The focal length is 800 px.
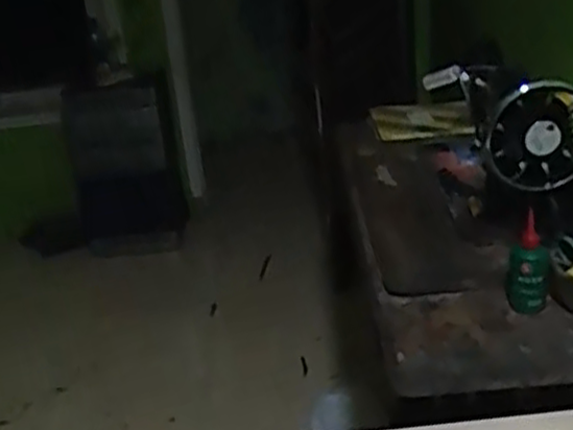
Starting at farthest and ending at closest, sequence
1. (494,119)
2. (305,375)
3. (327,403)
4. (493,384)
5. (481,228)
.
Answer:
(305,375) > (327,403) > (481,228) > (494,119) > (493,384)

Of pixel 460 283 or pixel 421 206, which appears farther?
pixel 421 206

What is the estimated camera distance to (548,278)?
86.8 cm

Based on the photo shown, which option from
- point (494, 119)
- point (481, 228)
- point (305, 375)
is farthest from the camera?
point (305, 375)

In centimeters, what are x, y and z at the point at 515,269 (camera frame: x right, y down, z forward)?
(25.6, 6.1, 88.9)

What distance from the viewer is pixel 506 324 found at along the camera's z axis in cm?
87.5

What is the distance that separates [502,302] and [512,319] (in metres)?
0.030

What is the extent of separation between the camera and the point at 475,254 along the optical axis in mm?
959

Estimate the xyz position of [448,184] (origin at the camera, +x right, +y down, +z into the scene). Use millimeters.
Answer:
(240, -46, 1179)

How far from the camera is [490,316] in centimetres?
88.9

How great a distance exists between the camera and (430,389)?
82.5 centimetres

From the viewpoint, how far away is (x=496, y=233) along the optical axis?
103.4 cm

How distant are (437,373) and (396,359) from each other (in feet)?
0.156

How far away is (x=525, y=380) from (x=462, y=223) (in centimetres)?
28.7

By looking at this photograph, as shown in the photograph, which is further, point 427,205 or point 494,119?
point 427,205

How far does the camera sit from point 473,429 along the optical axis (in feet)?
2.370

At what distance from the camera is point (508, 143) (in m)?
0.910

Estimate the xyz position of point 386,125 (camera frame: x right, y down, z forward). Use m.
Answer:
(0.170, -0.152, 1.351)

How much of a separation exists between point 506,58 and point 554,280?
0.417 meters

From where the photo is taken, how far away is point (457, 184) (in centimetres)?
119.2

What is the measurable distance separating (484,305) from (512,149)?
0.594 feet

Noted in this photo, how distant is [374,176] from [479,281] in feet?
0.933

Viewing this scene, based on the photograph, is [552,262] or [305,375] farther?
[305,375]
